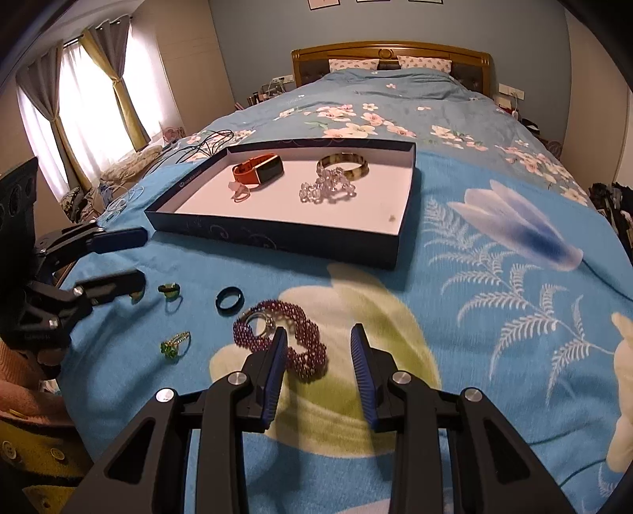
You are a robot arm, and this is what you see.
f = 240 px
Depth check: is pixel (313, 414) in front of the orange watch at (259, 169) from the camera's point of view? True or false? true
closest to cam between the dark blue tray at (277, 237) and pixel (149, 99)? the dark blue tray at (277, 237)
Which is closer to the camera if you compare pixel (490, 320) and pixel (444, 266)? pixel (490, 320)
